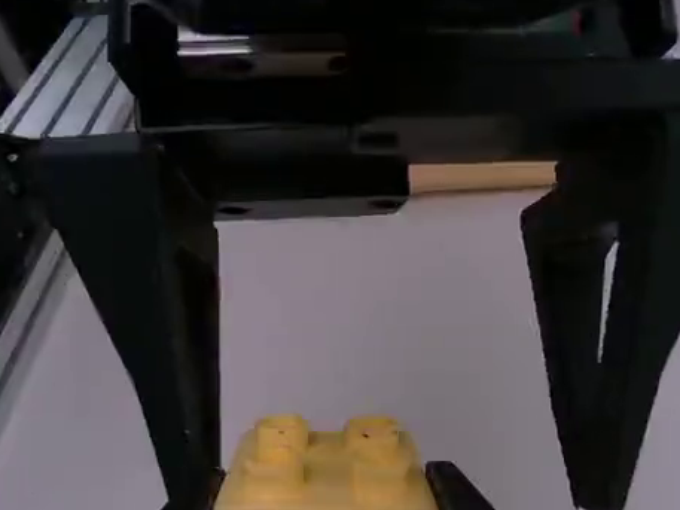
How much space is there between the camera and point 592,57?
101mm

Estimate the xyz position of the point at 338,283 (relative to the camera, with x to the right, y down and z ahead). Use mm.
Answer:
(-1, 21, 428)

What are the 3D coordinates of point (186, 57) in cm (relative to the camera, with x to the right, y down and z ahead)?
(-2.7, -3.5, 10.4)

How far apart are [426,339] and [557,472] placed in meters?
0.11

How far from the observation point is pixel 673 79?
0.10 metres

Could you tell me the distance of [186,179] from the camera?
0.12 metres

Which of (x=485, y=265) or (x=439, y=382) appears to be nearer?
(x=439, y=382)

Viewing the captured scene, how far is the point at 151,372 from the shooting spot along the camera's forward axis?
10.1 centimetres

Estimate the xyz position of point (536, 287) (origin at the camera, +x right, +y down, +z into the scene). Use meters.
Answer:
(0.050, 0.008, 0.150)

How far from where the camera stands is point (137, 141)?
0.309 ft

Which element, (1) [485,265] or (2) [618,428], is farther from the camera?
(1) [485,265]

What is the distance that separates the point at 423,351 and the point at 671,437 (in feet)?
0.49

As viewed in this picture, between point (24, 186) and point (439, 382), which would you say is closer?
point (439, 382)

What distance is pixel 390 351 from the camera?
0.38 meters

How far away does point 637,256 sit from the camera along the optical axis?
10.6 cm

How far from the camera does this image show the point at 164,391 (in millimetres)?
102

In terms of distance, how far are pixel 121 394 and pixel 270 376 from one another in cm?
10.0

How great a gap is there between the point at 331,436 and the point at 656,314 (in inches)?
2.47

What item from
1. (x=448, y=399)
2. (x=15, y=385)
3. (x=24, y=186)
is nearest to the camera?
(x=448, y=399)

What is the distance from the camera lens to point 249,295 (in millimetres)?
428

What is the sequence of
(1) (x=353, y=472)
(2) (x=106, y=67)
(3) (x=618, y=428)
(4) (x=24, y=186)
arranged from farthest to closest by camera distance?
(2) (x=106, y=67), (4) (x=24, y=186), (3) (x=618, y=428), (1) (x=353, y=472)

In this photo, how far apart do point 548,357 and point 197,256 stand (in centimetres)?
8.6

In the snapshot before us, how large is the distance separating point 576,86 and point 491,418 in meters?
0.28
